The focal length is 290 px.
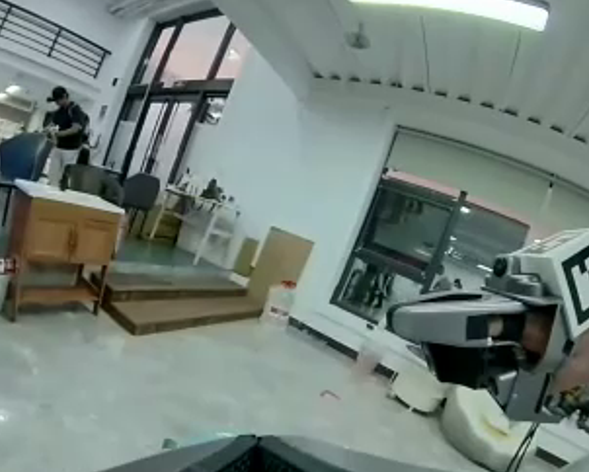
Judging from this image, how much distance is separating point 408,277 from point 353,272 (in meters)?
0.622

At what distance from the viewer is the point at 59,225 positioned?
4.644ft

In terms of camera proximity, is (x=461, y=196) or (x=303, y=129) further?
(x=303, y=129)

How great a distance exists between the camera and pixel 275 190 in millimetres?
3869

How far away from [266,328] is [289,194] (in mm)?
1713

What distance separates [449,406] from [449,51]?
3.154m

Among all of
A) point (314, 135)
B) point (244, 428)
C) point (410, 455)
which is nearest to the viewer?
point (244, 428)

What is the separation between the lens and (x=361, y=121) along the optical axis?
3629 millimetres

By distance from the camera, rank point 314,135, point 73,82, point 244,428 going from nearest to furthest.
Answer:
point 244,428 → point 314,135 → point 73,82

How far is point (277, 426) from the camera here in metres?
1.463

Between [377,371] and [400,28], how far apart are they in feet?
11.031

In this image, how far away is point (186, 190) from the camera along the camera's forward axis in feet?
11.489

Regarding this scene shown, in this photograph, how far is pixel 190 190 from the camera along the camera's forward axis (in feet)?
11.387

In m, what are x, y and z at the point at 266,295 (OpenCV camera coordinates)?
(-0.341, 0.728, 3.596)

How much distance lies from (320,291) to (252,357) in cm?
144.0

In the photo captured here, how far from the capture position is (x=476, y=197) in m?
3.136

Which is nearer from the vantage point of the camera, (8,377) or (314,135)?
(8,377)

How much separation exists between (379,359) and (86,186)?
3.162 meters

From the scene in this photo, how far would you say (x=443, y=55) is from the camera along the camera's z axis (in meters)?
2.644

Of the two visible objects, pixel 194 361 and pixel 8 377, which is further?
pixel 194 361

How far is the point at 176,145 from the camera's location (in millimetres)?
4759

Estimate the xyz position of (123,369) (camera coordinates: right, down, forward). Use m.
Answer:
(-0.934, 0.719, 1.356)

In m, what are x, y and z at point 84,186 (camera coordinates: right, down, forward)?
(-1.685, -0.467, 2.102)
